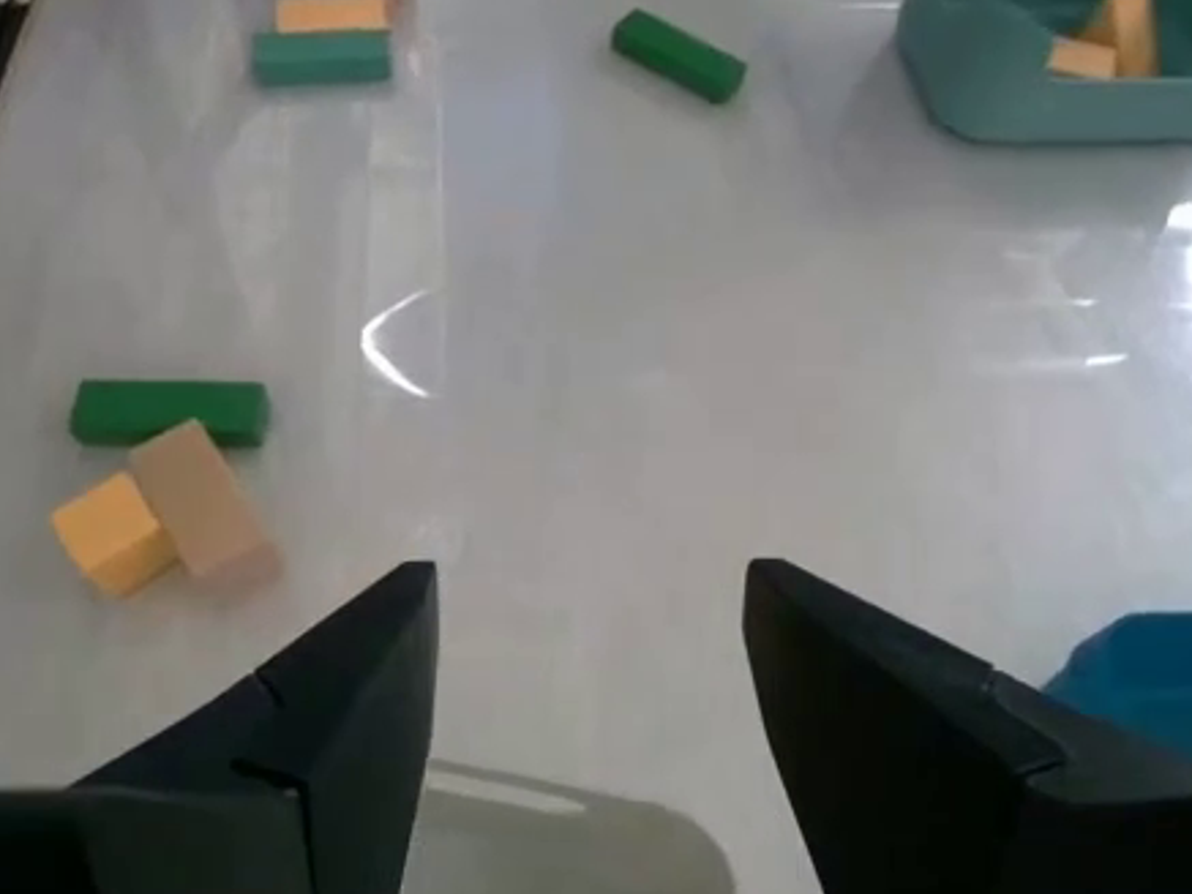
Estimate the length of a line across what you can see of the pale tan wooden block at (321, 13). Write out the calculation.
Actual span ~ 5.9 cm
Endpoints: (276, 16), (385, 11)
Span in pixels = sqrt((385 - 276)**2 + (16 - 11)**2) = 109 px
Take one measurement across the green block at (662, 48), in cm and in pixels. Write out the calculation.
Actual span ~ 7.7 cm
Endpoints: (616, 25), (738, 86)
Span in pixels = sqrt((738 - 616)**2 + (86 - 25)**2) = 136 px
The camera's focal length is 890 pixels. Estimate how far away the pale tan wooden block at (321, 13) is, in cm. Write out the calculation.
Distance = focal length * actual span / span in pixels = 890 * 5.9 / 109 = 48.2 cm
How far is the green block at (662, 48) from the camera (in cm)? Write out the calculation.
Distance = focal length * actual span / span in pixels = 890 * 7.7 / 136 = 50.4 cm
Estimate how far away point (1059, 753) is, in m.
0.06
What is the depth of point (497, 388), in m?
0.38
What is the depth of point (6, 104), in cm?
45.7
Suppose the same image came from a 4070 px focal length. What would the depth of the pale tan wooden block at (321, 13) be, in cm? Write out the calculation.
Distance = focal length * actual span / span in pixels = 4070 * 5.9 / 109 = 220.3 cm
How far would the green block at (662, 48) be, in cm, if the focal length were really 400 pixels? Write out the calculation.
Distance = focal length * actual span / span in pixels = 400 * 7.7 / 136 = 22.6 cm
